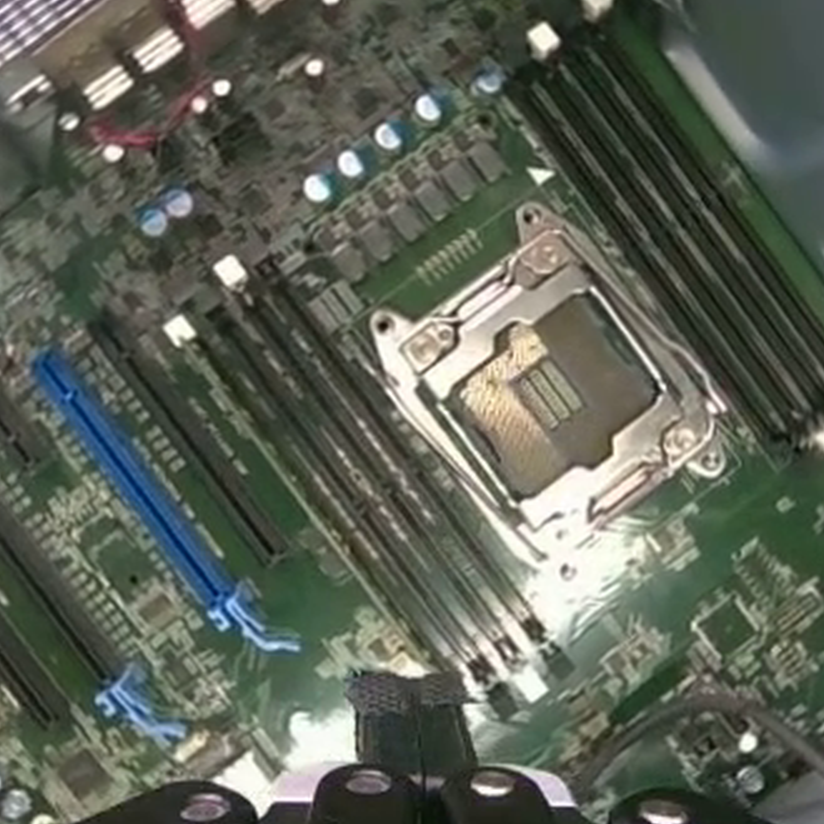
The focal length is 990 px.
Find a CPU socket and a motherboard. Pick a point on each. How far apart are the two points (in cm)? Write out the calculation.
CPU socket: at (547, 381), depth ~ 30.3 cm
Motherboard: at (424, 356), depth ~ 29.8 cm
Difference in the image plane ~ 3.9 cm
Depth difference = 30.3 - 29.8 = 0.5 cm
Straight-line distance = sqrt(difference in the image plane**2 + depth difference**2) = sqrt(3.9**2 + 0.5**2) = 3.9 cm
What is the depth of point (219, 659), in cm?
29.9
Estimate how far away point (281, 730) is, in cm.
30.0
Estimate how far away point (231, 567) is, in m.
0.300
